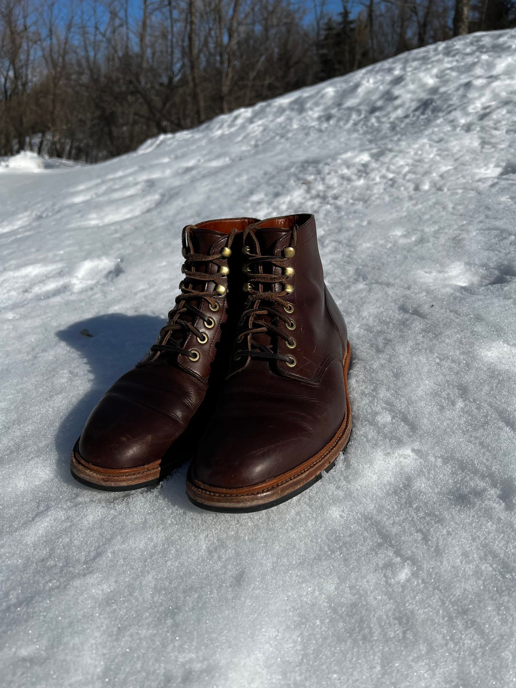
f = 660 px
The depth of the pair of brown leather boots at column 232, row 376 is 72 cm.
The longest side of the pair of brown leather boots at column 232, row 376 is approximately 34 cm.
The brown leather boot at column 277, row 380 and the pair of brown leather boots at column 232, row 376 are 5 cm apart.
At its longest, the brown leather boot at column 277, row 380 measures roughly 32 cm.
